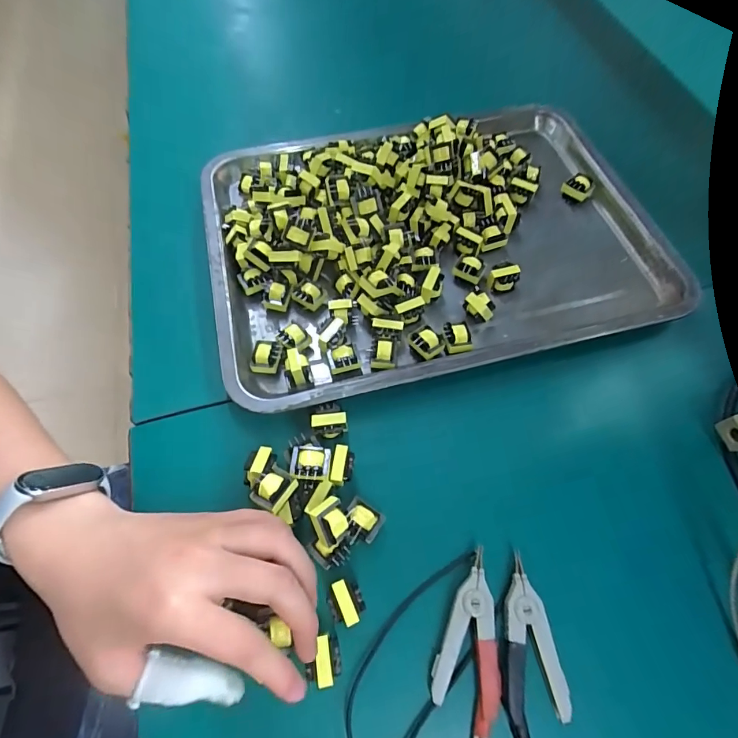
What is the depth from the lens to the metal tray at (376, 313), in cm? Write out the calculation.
Edge pixels: (218, 360), (689, 266)
Actual size across the view ≈ 42.6 cm
Size in the image = sqrt((689 - 218)^2 + (360 - 266)^2) = 480 px
Focal length ≈ 430 px
Distance = focal length * actual size / size in the image = 430 * 42.6 / 480 = 38.2 cm
